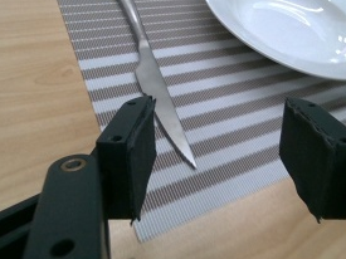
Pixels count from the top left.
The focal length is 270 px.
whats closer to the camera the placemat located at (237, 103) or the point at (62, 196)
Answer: point at (62, 196)
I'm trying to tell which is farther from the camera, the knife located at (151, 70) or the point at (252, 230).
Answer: knife located at (151, 70)
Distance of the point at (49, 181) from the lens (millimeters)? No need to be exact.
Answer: 70
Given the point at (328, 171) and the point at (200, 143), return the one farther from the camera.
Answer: point at (200, 143)
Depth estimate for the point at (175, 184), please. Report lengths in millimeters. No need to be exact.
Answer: 180
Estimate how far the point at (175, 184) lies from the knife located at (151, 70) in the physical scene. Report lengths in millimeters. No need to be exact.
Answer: 102
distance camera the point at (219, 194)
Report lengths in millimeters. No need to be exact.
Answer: 180
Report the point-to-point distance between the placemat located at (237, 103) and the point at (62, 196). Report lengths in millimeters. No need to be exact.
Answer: 185
